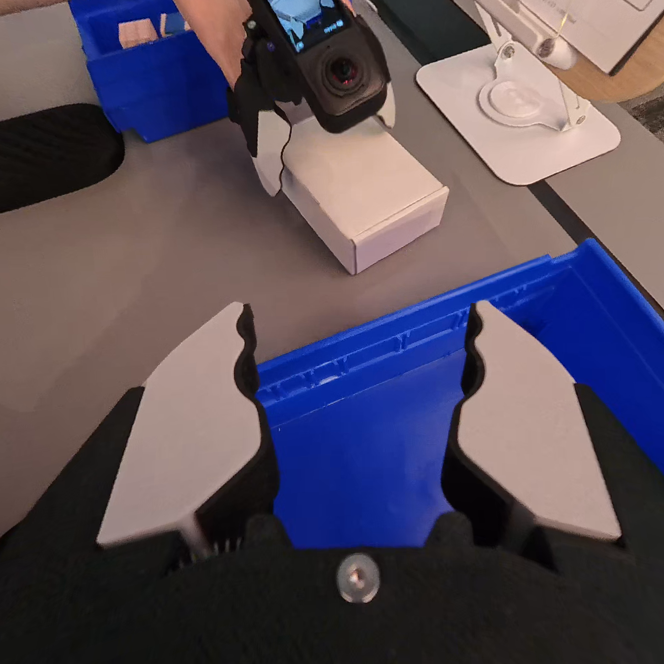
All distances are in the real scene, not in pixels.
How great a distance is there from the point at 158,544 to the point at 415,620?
0.133 feet

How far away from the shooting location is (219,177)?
0.424 metres

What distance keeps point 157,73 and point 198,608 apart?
476mm

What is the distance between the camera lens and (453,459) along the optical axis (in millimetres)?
71

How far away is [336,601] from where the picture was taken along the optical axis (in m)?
0.049

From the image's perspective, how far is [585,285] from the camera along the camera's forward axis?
247 millimetres

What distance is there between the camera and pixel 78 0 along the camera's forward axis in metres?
0.469

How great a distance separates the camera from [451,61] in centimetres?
46.2

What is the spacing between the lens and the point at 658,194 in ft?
1.180

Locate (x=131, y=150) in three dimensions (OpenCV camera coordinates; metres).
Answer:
(-0.232, -0.215, 0.452)

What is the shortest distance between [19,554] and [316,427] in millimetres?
250

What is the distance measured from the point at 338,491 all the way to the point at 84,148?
453 millimetres

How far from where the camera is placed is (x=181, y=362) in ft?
0.329

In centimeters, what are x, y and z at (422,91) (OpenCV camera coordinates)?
(11.9, -30.6, 45.1)

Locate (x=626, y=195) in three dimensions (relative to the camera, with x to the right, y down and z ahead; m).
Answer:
(0.319, -0.147, 0.364)

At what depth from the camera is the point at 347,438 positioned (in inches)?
11.81

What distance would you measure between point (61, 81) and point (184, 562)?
663 millimetres
